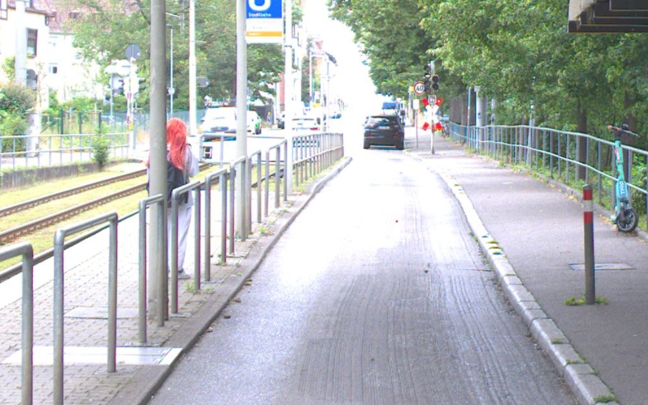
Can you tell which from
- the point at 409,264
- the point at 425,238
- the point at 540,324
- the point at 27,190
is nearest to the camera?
the point at 540,324

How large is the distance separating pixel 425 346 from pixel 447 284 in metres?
5.41

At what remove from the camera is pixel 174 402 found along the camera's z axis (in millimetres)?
12142

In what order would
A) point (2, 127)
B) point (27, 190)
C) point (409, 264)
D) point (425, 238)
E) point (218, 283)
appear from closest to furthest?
point (218, 283) < point (409, 264) < point (425, 238) < point (27, 190) < point (2, 127)

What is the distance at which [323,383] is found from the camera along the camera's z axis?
1289 centimetres

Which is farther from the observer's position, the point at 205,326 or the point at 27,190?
the point at 27,190

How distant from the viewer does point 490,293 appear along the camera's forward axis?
1958cm

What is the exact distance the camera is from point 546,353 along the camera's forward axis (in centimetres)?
1496

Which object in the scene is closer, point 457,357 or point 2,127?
point 457,357

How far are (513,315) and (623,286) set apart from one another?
1905 mm

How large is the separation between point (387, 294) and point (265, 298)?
41.5 inches

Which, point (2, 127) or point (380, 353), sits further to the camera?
point (2, 127)

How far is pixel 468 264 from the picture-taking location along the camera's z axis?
22900 millimetres

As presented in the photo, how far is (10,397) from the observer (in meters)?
12.0

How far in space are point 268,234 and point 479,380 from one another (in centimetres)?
1226

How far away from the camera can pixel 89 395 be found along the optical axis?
474 inches

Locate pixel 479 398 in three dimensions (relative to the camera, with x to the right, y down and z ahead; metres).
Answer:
(0.86, 1.08, 12.44)

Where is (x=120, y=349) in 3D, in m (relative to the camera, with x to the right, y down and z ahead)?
(-1.28, 0.92, 14.31)

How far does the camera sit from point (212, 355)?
14.5 m

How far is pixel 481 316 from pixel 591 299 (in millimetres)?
948

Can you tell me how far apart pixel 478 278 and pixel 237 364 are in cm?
744

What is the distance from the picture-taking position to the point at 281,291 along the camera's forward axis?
19626 millimetres

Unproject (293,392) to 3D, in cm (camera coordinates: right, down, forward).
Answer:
(-17, 104, 1252)
